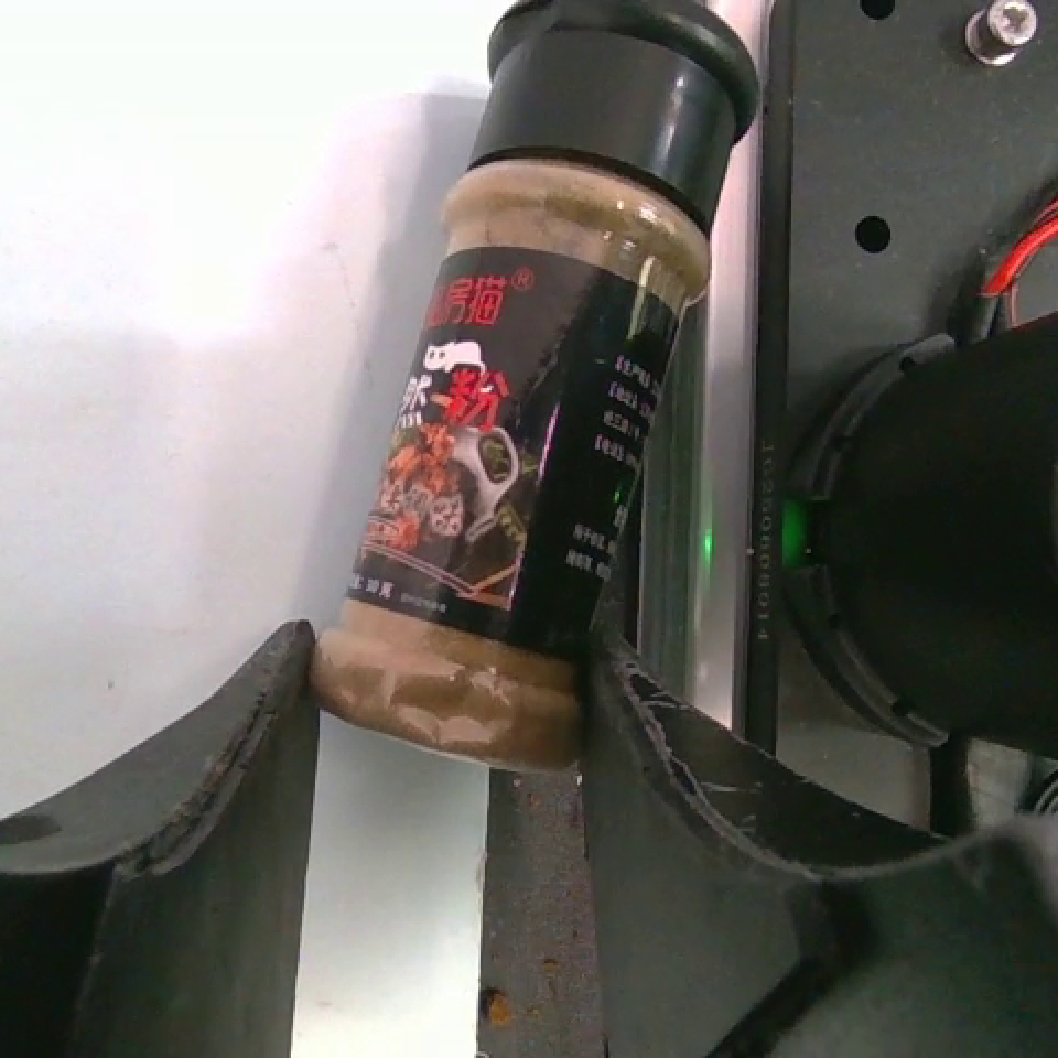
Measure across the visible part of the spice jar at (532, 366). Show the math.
Real size ≈ 3.4 cm
Edge pixels: (421, 336), (655, 401)
Size in the image = √((655 - 421)² + (401 - 336)²) = 243 px
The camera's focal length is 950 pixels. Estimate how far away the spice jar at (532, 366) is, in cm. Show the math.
Depth = focal length · real size / size in the image = 950 · 3.4 / 243 = 13.3 cm
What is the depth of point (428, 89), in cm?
16.0
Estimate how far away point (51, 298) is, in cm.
15.2
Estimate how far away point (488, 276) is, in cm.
12.9
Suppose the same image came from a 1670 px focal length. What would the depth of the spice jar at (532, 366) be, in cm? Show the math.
Depth = focal length · real size / size in the image = 1670 · 3.4 / 243 = 23.4 cm
